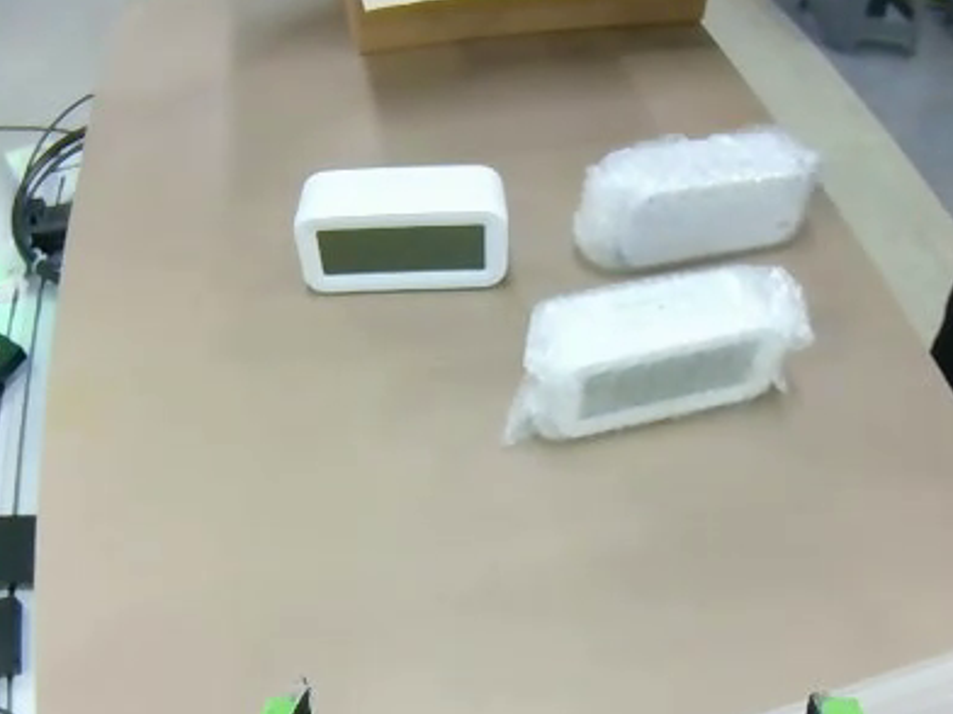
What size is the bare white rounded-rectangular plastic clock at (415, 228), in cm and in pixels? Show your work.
Actual size ~ 13.3 cm
Opposite edges: (295, 232), (506, 225)
Size in the image = sqrt((506 - 295)**2 + (232 - 225)**2) = 211 px
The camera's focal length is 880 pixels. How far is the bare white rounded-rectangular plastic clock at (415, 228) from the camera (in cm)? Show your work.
Distance = focal length * actual size / size in the image = 880 * 13.3 / 211 = 55.5 cm
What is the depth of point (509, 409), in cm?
53.3
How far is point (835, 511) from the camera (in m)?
0.50
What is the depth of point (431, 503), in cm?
49.7
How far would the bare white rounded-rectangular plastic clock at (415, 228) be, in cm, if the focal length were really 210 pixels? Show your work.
Distance = focal length * actual size / size in the image = 210 * 13.3 / 211 = 13.2 cm
